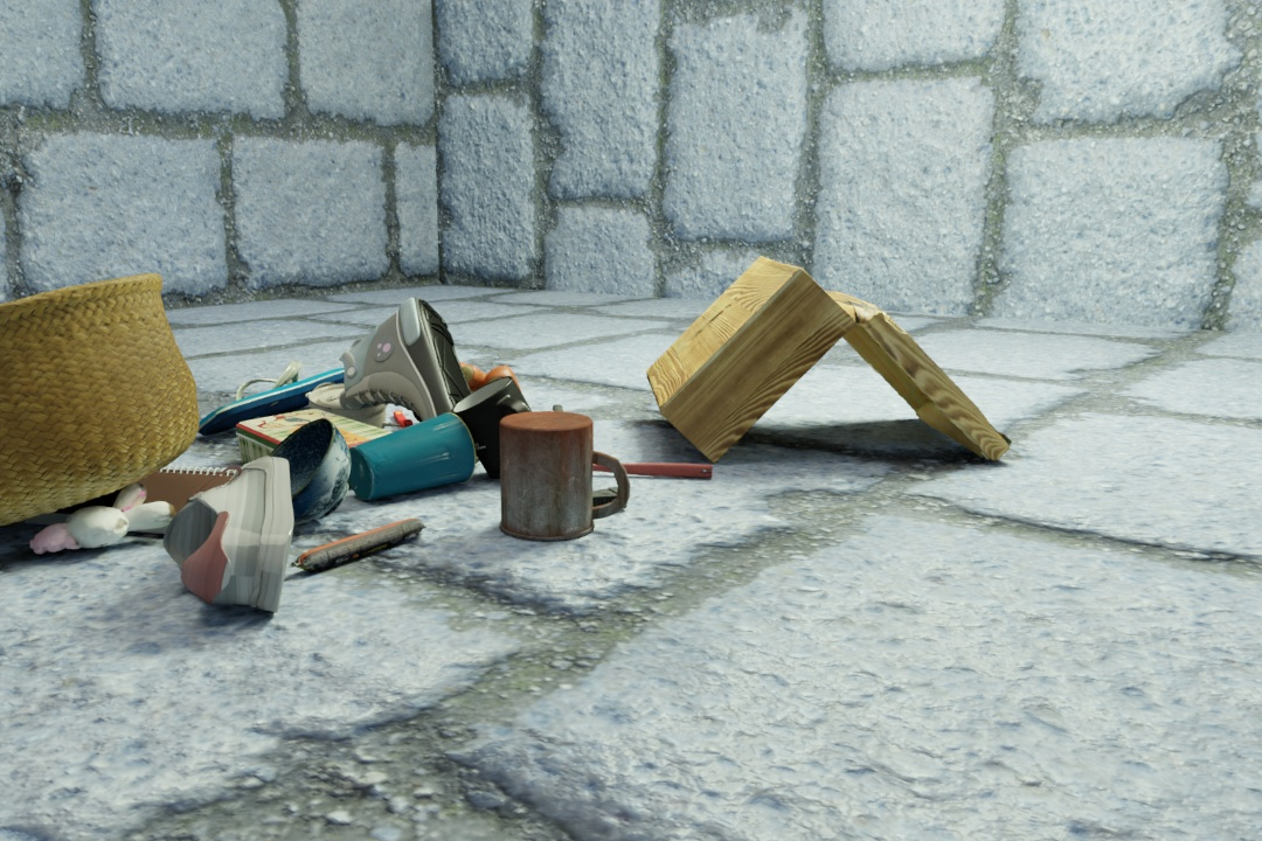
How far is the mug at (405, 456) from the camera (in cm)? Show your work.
Edges: (349, 483), (473, 442)
Physical size parallel to the image plane ~ 13.8 cm
Apparent size = sqrt((473 - 349)**2 + (483 - 442)**2) = 131 px
Focal length ~ 1070 px
Distance = focal length * physical size / apparent size = 1070 * 13.8 / 131 = 112.7 cm
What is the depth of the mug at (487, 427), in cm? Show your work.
Edges: (459, 400), (499, 478)
Physical size parallel to the image plane ~ 9.5 cm
Apparent size = sqrt((499 - 459)**2 + (478 - 400)**2) = 88 px
Distance = focal length * physical size / apparent size = 1070 * 9.5 / 88 = 115.5 cm
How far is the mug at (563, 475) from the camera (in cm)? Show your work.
Edges: (558, 409), (558, 540)
Physical size parallel to the image plane ~ 12.3 cm
Apparent size = 540 - 409 = 131 px
Distance = focal length * physical size / apparent size = 1070 * 12.3 / 131 = 100.5 cm
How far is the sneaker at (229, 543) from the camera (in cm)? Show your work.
Edges: (266, 456), (266, 611)
Physical size parallel to the image plane ~ 12.7 cm
Apparent size = 611 - 456 = 155 px
Distance = focal length * physical size / apparent size = 1070 * 12.7 / 155 = 87.7 cm
